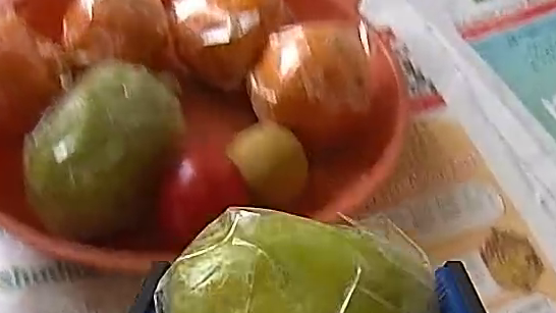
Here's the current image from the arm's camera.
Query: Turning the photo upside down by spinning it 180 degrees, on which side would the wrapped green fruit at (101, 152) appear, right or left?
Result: right
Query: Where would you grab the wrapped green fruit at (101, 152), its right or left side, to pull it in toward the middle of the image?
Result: right
